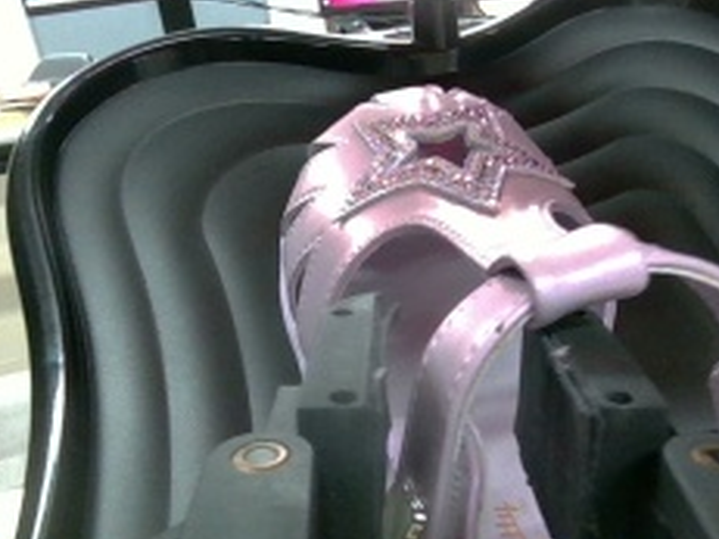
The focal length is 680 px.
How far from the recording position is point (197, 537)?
0.058 metres

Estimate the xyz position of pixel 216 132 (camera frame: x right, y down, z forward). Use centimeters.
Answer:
(-4.6, -4.4, 22.5)

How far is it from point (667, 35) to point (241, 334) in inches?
7.81

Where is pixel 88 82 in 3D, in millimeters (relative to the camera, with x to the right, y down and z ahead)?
(-90, -62, 232)

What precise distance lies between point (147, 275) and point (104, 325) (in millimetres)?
20

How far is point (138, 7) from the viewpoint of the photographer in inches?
68.48

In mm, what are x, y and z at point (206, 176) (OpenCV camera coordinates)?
(-47, -29, 215)

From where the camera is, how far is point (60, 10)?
1.515 metres

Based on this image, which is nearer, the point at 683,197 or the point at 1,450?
the point at 683,197

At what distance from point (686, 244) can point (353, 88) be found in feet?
0.402

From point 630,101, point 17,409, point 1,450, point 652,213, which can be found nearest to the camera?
point 652,213

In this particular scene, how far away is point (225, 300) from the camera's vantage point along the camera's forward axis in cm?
18.6

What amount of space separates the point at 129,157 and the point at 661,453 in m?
0.192

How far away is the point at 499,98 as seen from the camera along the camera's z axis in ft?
0.801

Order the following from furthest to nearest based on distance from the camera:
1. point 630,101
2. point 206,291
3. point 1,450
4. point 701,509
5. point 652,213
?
point 1,450
point 630,101
point 652,213
point 206,291
point 701,509

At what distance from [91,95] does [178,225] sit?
2.51 inches

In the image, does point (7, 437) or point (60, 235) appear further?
point (7, 437)

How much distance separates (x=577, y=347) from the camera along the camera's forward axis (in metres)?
0.082

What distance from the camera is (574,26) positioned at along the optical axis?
259 millimetres

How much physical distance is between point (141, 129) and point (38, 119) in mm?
31

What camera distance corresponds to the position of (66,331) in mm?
170

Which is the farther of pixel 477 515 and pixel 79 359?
pixel 79 359

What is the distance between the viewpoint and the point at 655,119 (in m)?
0.233
